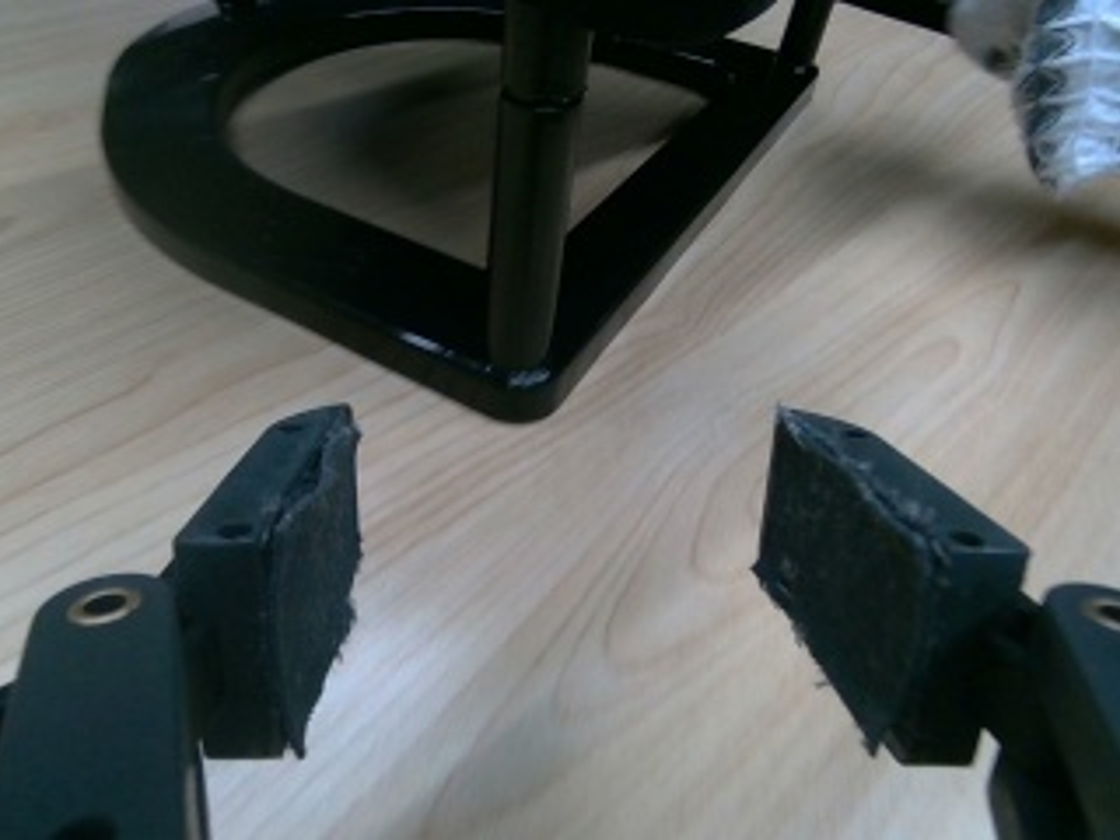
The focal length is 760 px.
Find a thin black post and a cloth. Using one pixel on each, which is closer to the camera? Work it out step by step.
Thin black post: pixel (547, 43), depth ≈ 14.1 cm
Cloth: pixel (1114, 64), depth ≈ 21.9 cm
Compare the depths: 14.1 < 21.9
Closer: thin black post
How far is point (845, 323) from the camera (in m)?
0.223
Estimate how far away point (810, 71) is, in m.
0.331
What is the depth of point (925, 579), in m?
0.068
